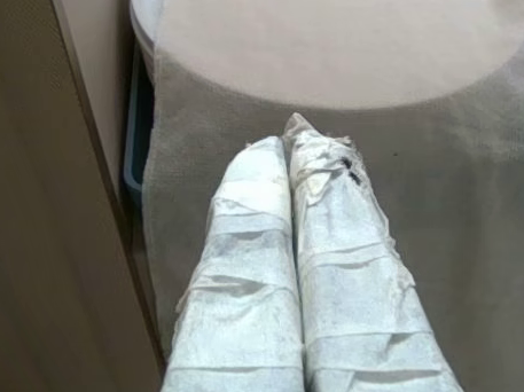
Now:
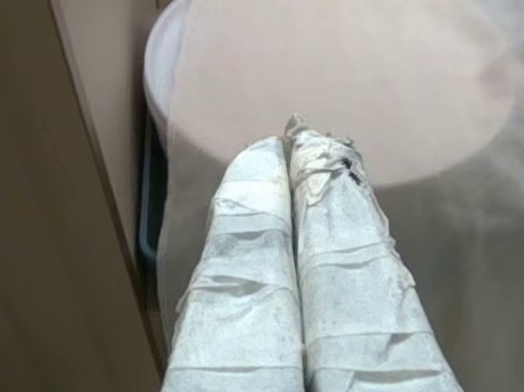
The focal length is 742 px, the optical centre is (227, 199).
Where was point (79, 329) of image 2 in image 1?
[60, 271]
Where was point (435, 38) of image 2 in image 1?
out of view
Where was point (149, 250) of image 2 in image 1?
[134, 183]
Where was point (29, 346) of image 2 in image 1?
[6, 291]
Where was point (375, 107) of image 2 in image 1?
[380, 29]
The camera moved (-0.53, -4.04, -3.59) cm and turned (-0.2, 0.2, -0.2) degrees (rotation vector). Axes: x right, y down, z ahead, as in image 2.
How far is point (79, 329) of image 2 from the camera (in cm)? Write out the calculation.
In image 1: (60, 271)
Lens distortion: small
Corrected for the turn = (60, 271) rotated by (0.2, -0.2, 0.2) degrees = (57, 268)
Parallax in y = 268 − 329 = -61 px
Pixels from centre = 268 − 199 = 69 px
Depth = (focal length × move down − pixels from centre × move ahead) ÷ parallax = (742 × (-4.04) − 69 × (-3.59)) ÷ (-61) = (-2997.68 − (-247.71)) ÷ (-61) = -2749.97 ÷ (-61) = 45.1 cm
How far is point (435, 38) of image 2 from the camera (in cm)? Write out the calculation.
In image 1: out of view, so can't triangulate
Depth by eye ≈ 49.6 cm
